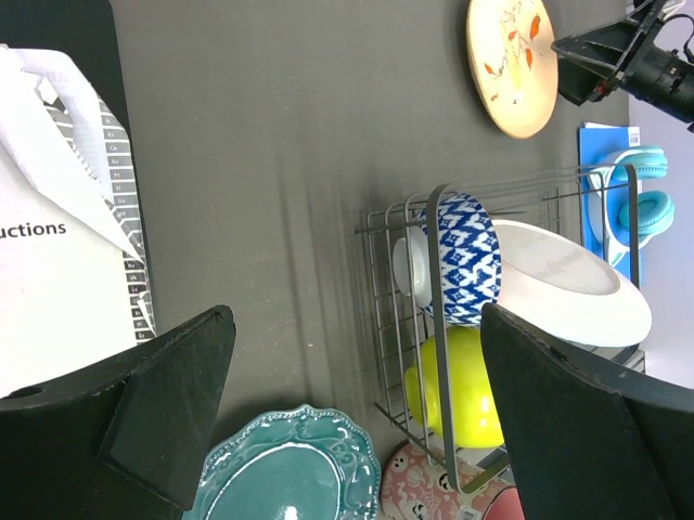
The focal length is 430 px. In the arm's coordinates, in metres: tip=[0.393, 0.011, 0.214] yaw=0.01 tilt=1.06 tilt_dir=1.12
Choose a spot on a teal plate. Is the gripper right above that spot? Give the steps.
Teal plate: at (301, 463)
Where the gripper would land: (188, 294)
Error right in the image: about 0.096 m
Error up in the image: about -0.148 m
Image right, in the arm's axes = (cos(yaw), sin(yaw)) = (cos(0.01), sin(0.01)) = (1.000, 0.010)
Image up, in the arm's axes = (-sin(yaw), cos(yaw)) = (-0.010, 1.000)
Move = error right * image right + error up * image up = 0.096 * (1.000, 0.010) + (-0.148) * (-0.010, 1.000) = (0.097, -0.147) m
Target = tip + move = (0.393, 0.011) + (0.097, -0.147) = (0.490, -0.136) m
Distance to move = sqrt(0.097^2 + (-0.147)^2) = 0.176 m
Lined up (within 0.02 m)? 0.176 >= 0.02, so no
